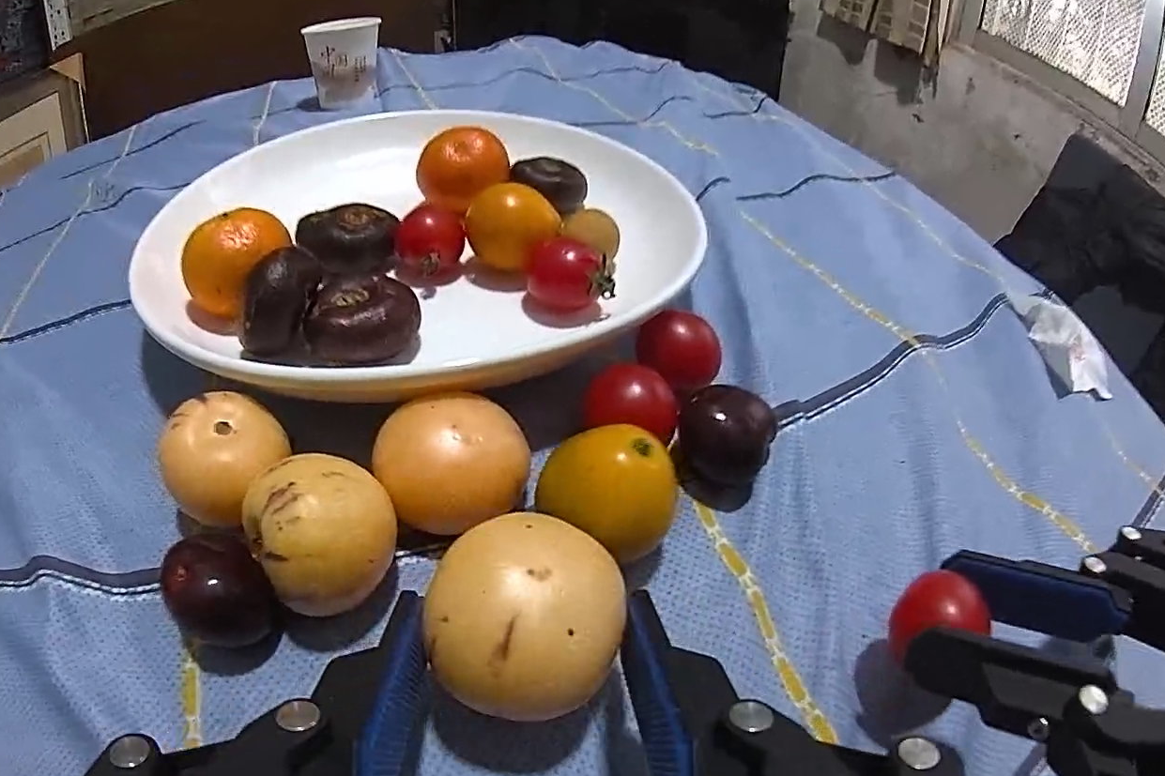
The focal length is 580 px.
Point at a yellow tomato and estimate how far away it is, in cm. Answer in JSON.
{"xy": [611, 479], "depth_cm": 14.1}
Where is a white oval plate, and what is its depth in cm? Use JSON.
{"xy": [481, 336], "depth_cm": 21.0}
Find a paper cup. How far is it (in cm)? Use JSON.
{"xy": [340, 48], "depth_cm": 38.7}
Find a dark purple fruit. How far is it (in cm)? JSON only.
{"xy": [220, 599], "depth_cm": 12.2}
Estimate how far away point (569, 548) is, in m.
0.111
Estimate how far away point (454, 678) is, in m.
0.104
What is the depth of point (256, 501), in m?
0.130
